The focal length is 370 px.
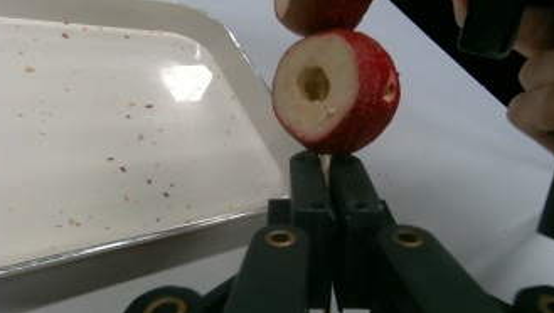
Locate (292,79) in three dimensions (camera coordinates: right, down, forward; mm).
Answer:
(4, -19, 93)

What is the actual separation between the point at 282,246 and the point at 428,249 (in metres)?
0.026

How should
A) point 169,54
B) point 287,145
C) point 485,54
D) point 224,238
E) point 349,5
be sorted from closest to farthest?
point 349,5
point 485,54
point 224,238
point 287,145
point 169,54

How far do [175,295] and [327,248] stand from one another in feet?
0.106

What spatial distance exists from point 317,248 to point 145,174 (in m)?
0.098

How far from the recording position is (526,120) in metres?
0.115

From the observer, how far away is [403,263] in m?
0.061

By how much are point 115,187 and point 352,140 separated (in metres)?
0.098

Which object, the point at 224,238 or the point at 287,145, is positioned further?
the point at 287,145

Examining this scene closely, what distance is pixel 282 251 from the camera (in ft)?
0.216

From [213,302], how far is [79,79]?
0.147 metres

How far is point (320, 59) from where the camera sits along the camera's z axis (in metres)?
0.086

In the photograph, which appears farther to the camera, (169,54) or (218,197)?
(169,54)

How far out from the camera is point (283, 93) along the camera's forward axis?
0.095m

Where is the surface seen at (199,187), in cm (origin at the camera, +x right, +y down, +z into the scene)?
(-3.3, 1.3, 15.8)

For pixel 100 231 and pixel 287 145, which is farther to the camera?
pixel 287 145

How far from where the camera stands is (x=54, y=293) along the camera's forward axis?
113mm

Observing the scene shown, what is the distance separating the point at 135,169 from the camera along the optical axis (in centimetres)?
15.1

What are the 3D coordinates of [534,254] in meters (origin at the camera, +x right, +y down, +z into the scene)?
(0.166, 0.063, 0.229)

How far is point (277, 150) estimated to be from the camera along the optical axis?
188 millimetres

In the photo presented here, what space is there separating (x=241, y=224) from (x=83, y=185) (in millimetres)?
63

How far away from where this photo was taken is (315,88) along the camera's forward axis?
91 mm

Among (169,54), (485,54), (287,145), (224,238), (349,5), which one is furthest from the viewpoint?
(169,54)
